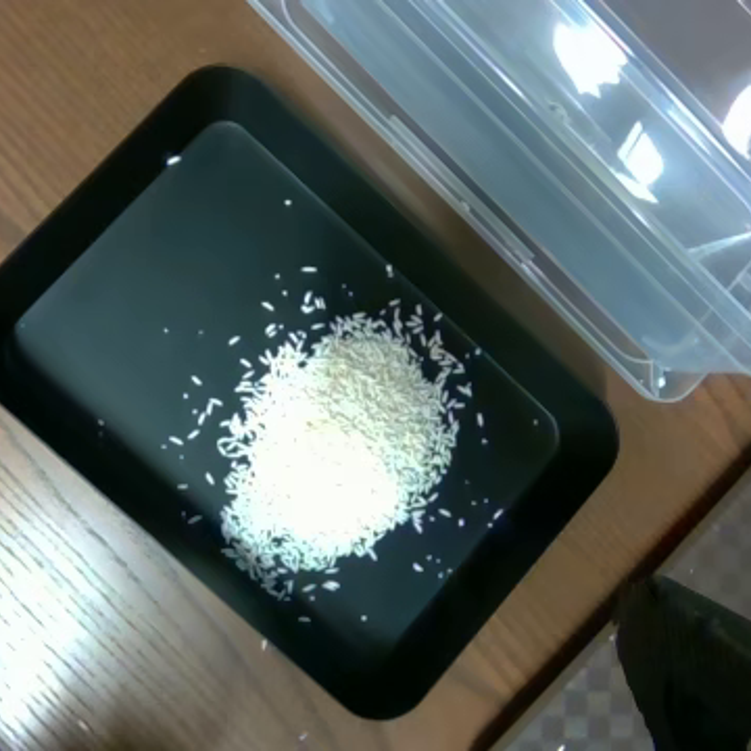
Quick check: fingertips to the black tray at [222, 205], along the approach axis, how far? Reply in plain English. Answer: For the fingertips to be even with the black tray, the arm must advance 11.1 inches.
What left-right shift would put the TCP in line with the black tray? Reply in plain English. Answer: The lateral offset of the black tray from the gripper fingertips is 1.6 inches left.
